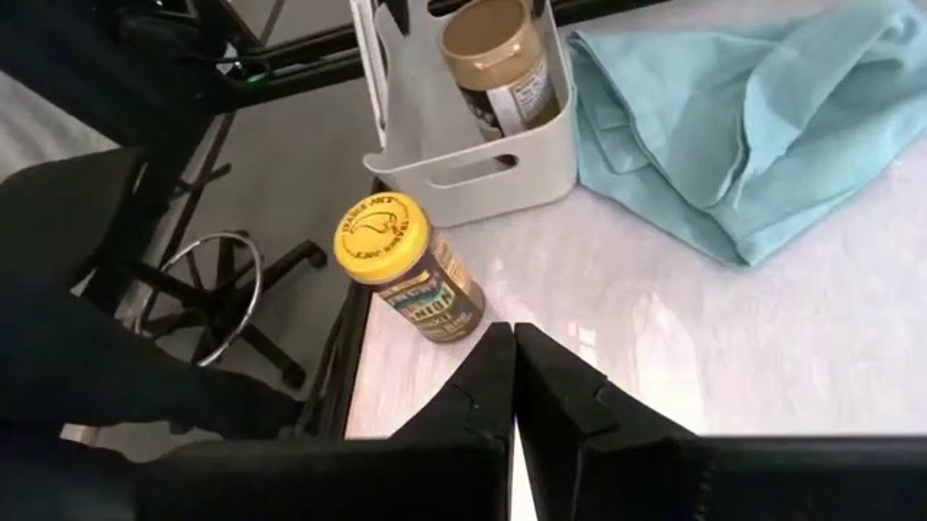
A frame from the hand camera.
In this photo, the way the teal cloth at (745, 122) must go, left or right, to reach the yellow-capped jar is left.
Considering only the image's vertical axis, the way the yellow-capped jar lies from the white bin at (436, 164) is down.
The horizontal direction the teal cloth at (745, 122) must move in the image to reach the white bin at (436, 164) is left.
Considering only the image's vertical axis, the way the yellow-capped jar lies from the teal cloth at (745, 122) is down.
